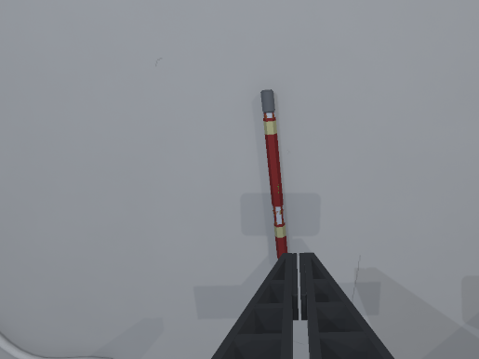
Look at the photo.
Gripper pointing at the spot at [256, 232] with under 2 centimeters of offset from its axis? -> No.
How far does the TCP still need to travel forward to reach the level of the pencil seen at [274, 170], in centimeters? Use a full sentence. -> The forward distance from the fingertips along the gripper's axis to the pencil seen at [274, 170] is 8.4 centimeters.
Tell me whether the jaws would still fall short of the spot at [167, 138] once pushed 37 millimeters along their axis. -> Yes.
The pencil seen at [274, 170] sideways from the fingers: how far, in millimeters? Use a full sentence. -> The arm's lateral step to align the jaws with the pencil seen at [274, 170] is 14 millimeters to the left.
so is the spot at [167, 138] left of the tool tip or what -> Yes.
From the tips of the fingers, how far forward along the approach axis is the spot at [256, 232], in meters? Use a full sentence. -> The forward distance from the fingertips along the gripper's axis to the spot at [256, 232] is 0.093 meters.
